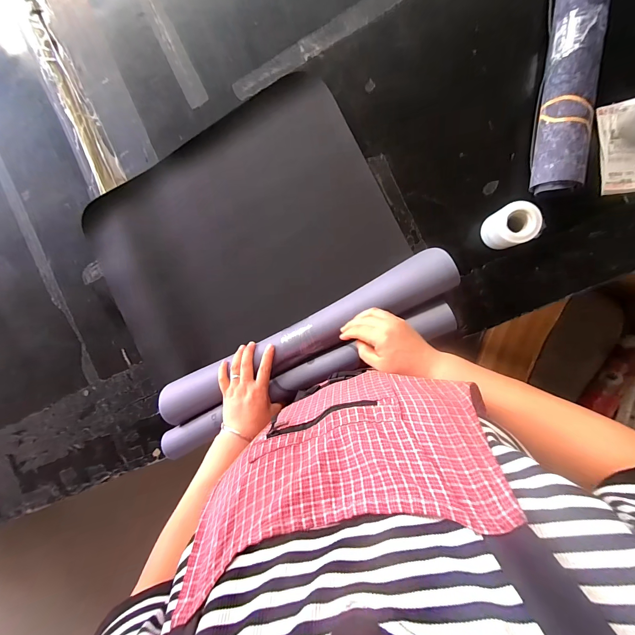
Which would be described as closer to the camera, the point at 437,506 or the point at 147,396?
the point at 437,506

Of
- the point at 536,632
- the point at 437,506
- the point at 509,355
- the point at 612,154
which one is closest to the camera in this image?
the point at 536,632

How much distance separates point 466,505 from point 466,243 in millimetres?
454

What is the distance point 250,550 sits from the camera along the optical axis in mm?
217

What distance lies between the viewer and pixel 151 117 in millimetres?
597

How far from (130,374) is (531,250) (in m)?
0.830

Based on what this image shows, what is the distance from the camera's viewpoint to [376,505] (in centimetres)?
21.6

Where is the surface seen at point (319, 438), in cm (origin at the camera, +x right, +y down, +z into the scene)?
(0.1, 11.7, 28.4)

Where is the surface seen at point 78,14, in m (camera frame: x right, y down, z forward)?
(-0.498, -0.631, 0.600)

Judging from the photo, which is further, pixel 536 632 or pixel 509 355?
pixel 509 355

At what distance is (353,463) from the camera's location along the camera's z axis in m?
0.251

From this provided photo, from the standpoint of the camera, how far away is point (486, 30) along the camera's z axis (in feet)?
1.597

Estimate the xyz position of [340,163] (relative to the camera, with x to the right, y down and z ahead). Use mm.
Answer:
(43, -289, 551)

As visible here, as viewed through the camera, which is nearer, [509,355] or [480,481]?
[480,481]

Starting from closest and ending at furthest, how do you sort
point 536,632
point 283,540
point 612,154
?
point 536,632 < point 283,540 < point 612,154

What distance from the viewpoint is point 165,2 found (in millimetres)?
579

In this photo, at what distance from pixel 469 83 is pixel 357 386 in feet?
1.801

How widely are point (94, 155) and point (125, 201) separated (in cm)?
13.2

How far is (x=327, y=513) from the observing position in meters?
0.227

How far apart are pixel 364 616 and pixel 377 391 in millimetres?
189

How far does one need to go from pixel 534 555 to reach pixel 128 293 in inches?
27.51

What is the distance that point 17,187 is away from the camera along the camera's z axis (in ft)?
2.115

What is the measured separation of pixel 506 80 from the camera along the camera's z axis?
1.643ft
